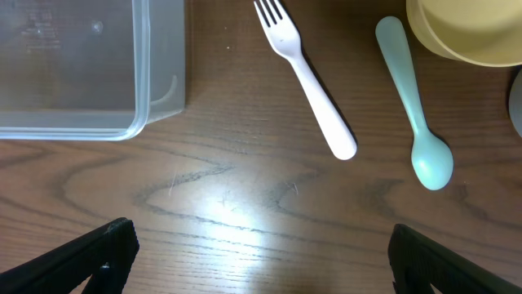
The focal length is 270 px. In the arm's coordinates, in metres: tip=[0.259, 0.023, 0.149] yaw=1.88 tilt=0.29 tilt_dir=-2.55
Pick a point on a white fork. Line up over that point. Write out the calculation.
White fork: at (280, 29)
Going straight down, the gripper lands at: (273, 157)
Gap right in the image ≈ 0.004 m
Gap up in the image ≈ 0.114 m
Image right, in the arm's axes = (cos(yaw), sin(yaw)) = (cos(1.88), sin(1.88)) = (-0.304, 0.953)
Image up, in the arm's axes = (-sin(yaw), cos(yaw)) = (-0.953, -0.304)
Move = gap right × image right + gap up × image up = 0.004 × (-0.304, 0.953) + 0.114 × (-0.953, -0.304) = (-0.110, -0.031) m
Goal = tip + move = (0.259, 0.023) + (-0.110, -0.031) = (0.149, -0.008) m
Length of the move = √((-0.110)² + (-0.031)²) = 0.114 m
Lined up before moving (within 0.02 m)? 0.114 ≥ 0.02, so no
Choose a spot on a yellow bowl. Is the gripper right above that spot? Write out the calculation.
Yellow bowl: at (468, 29)
Going straight down, the gripper lands at: (273, 157)
Gap right in the image ≈ 0.160 m
Gap up in the image ≈ 0.113 m
Image right, in the arm's axes = (cos(yaw), sin(yaw)) = (cos(1.88), sin(1.88)) = (-0.304, 0.953)
Image up, in the arm's axes = (-sin(yaw), cos(yaw)) = (-0.953, -0.304)
Move = gap right × image right + gap up × image up = 0.160 × (-0.304, 0.953) + 0.113 × (-0.953, -0.304) = (-0.156, 0.118) m
Goal = tip + move = (0.259, 0.023) + (-0.156, 0.118) = (0.103, 0.141) m
Length of the move = √((-0.156)² + 0.118²) = 0.196 m
Lined up (within 0.02 m)? 0.196 ≥ 0.02, so no
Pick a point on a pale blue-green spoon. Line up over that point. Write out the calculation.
Pale blue-green spoon: at (432, 158)
Going straight down, the gripper lands at: (273, 157)
Gap right in the image ≈ 0.141 m
Gap up in the image ≈ 0.004 m
Image right, in the arm's axes = (cos(yaw), sin(yaw)) = (cos(1.88), sin(1.88)) = (-0.304, 0.953)
Image up, in the arm's axes = (-sin(yaw), cos(yaw)) = (-0.953, -0.304)
Move = gap right × image right + gap up × image up = 0.141 × (-0.304, 0.953) + 0.004 × (-0.953, -0.304) = (-0.047, 0.133) m
Goal = tip + move = (0.259, 0.023) + (-0.047, 0.133) = (0.212, 0.156) m
Length of the move = √((-0.047)² + 0.133²) = 0.141 m
Lined up before moving (within 0.02 m)? 0.141 ≥ 0.02, so no
